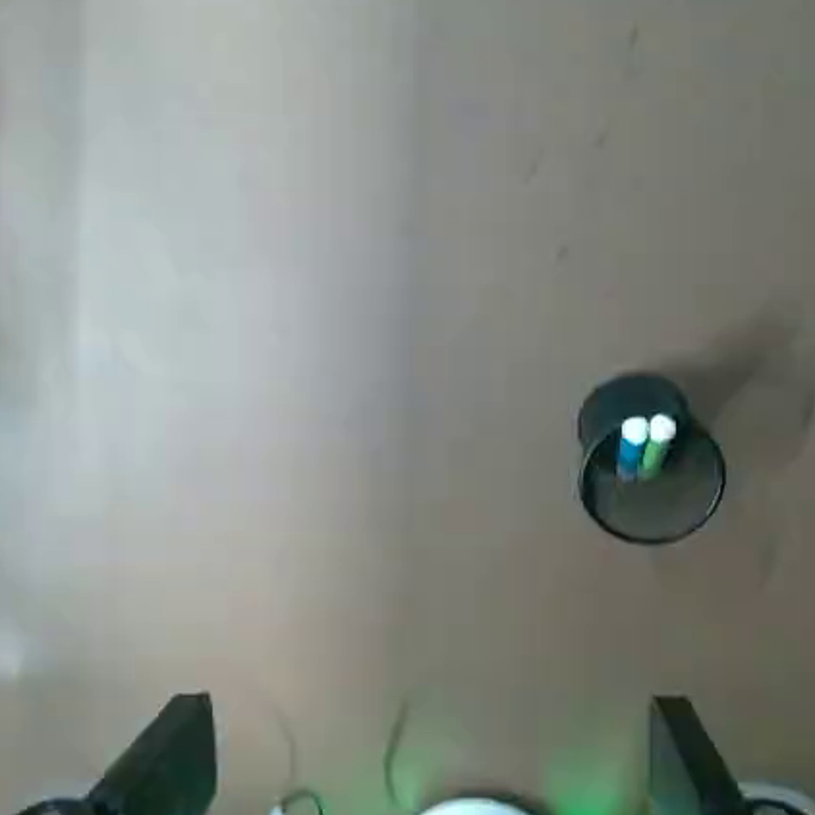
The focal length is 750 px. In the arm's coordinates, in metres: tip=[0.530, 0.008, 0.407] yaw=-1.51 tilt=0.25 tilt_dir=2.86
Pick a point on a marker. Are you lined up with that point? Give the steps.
Marker: pixel (636, 427)
Where the gripper would land: (513, 325)
Error right in the picture ≈ 0.078 m
Error up in the picture ≈ -0.045 m
Picture right, in the arm's axes = (cos(yaw), sin(yaw)) = (cos(-1.51), sin(-1.51)) = (0.061, -0.998)
Picture up, in the arm's axes = (-sin(yaw), cos(yaw)) = (0.998, 0.061)
Move = error right × picture right + error up × picture up = 0.078 × (0.061, -0.998) + (-0.045) × (0.998, 0.061) = (-0.040, -0.081) m
Target = tip + move = (0.530, 0.008) + (-0.040, -0.081) = (0.490, -0.073) m
Distance to move = √((-0.040)² + (-0.081)²) = 0.090 m
Lined up (within 0.02 m)? 0.090 ≥ 0.02, so no
